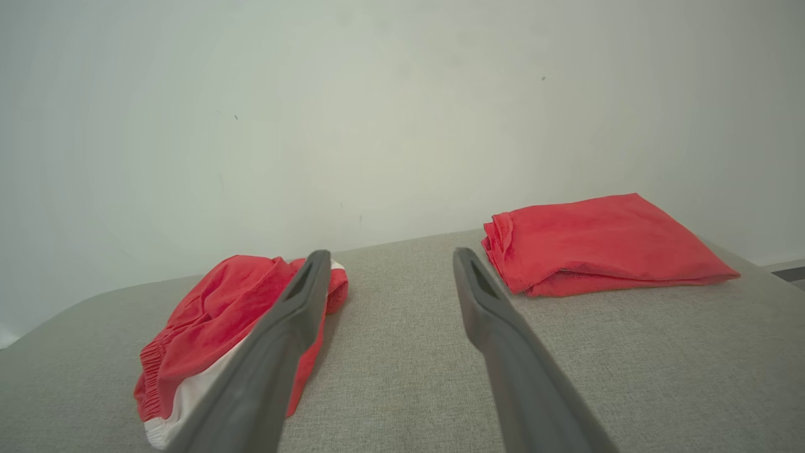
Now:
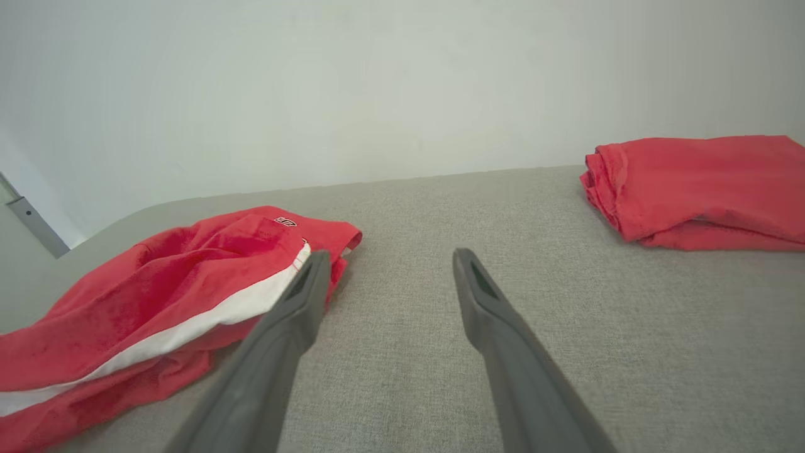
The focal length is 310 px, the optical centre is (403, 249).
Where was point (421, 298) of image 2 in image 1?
[347, 364]
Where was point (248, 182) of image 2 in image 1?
[195, 262]
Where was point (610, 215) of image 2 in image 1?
[501, 273]
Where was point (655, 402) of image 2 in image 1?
hidden
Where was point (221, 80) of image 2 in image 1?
[167, 171]
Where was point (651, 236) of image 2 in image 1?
[531, 288]
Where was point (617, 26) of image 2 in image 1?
[506, 115]
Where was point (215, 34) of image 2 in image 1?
[162, 132]
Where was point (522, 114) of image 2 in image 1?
[442, 186]
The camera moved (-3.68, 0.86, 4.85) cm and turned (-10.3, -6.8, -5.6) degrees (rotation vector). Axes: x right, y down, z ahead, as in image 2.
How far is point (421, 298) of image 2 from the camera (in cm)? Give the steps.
Same point in image 1: (347, 364)
Lens distortion: small
With the camera's turn undone = (347, 364) rotated by (10.3, 6.8, 5.6) degrees = (378, 299)
Parallax in x = 378 − 421 = -43 px
Pixels from centre = 378 − 403 = -25 px
Depth = (focal length × move right − pixels from centre × move ahead) ÷ parallax = (310 × (-3.68) − (-25) × 4.85) ÷ (-43) = (-1140.8 − (-121.25)) ÷ (-43) = -1019.55 ÷ (-43) = 23.7 cm
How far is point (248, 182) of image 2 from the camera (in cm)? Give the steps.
Same point in image 1: (195, 262)
Lens distortion: small
With the camera's turn undone = (195, 262) rotated by (10.3, 6.8, 5.6) degrees = (245, 189)
Parallax in y = 189 − 182 = 7 px, too small to triangulate
Estimated depth ≈ 71.7 cm
